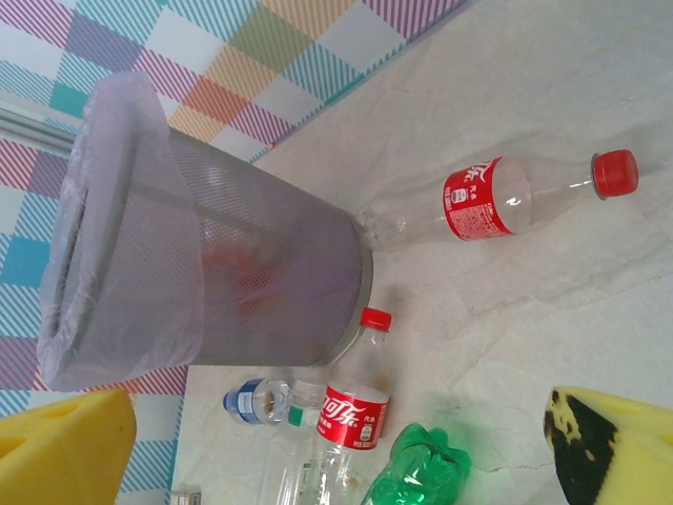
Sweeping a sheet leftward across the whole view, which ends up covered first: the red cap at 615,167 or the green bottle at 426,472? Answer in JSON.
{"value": "the red cap"}

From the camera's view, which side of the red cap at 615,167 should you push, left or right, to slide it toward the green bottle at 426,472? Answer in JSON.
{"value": "right"}

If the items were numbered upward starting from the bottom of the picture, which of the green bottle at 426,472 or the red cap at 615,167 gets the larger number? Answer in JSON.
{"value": "the red cap"}

